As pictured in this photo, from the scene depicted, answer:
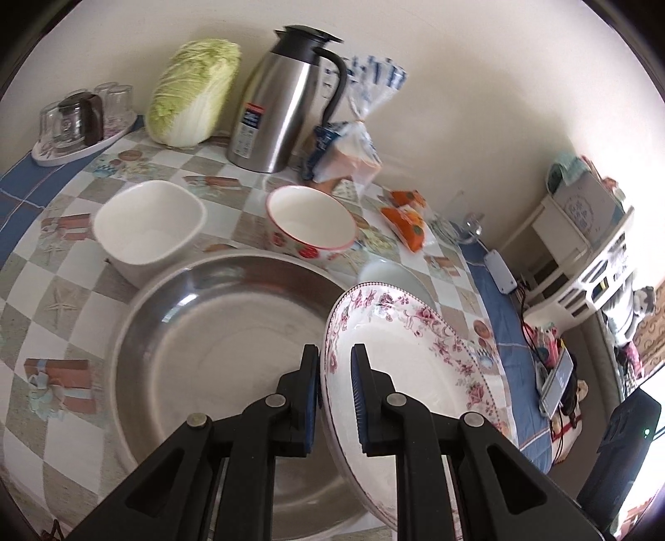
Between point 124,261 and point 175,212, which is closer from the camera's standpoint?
point 124,261

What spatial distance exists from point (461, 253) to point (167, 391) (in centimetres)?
62.5

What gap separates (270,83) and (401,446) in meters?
0.446

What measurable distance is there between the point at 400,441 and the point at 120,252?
12.03 inches

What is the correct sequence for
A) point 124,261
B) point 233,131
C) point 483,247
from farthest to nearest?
point 483,247, point 233,131, point 124,261

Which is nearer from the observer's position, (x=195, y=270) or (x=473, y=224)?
(x=195, y=270)

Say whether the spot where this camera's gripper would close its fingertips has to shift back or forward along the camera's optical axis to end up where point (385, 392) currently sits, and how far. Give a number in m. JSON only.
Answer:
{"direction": "back", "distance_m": 0.043}

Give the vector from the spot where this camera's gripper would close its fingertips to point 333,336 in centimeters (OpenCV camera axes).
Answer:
(0.2, -0.7, 0.5)

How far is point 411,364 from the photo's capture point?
0.180 m

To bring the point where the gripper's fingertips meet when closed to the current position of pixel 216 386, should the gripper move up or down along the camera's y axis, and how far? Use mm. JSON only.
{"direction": "down", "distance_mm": 42}

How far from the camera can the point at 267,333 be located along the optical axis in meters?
0.213

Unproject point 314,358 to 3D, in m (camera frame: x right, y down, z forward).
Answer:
(-0.007, 0.031, 0.108)

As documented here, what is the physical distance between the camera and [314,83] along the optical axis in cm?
32.1

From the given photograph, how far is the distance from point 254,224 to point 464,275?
43.0 cm

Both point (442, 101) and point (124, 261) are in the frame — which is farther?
point (442, 101)

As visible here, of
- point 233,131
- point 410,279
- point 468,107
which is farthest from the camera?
point 468,107

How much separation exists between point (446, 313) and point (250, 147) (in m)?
0.428

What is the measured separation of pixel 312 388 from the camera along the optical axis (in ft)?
0.295

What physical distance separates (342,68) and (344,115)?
0.318 ft

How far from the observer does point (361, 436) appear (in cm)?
7.3

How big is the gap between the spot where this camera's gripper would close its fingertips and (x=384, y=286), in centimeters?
7.0

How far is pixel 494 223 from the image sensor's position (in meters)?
0.647

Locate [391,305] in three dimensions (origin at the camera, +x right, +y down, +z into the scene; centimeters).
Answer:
(4.5, 1.5, 18.8)

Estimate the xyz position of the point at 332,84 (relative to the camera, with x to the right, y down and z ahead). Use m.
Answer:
(0.002, -0.336, 0.329)

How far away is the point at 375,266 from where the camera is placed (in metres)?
0.295

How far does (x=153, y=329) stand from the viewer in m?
0.158

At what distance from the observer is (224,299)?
0.209m
